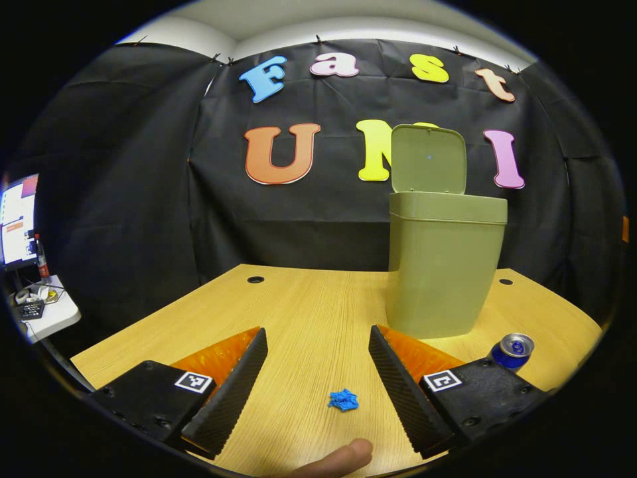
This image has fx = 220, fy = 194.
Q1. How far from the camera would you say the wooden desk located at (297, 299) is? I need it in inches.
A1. 19.3

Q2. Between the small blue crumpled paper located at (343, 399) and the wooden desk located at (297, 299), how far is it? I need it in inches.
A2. 12.6

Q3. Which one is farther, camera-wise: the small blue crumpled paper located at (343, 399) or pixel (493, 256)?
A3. pixel (493, 256)

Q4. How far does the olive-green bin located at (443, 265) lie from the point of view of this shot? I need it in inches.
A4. 10.6

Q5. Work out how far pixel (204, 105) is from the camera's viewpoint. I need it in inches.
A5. 26.9

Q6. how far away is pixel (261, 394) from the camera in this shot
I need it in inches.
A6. 7.6

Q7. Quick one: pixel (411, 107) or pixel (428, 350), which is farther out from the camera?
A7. pixel (411, 107)

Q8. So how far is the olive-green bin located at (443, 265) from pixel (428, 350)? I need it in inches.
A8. 8.2

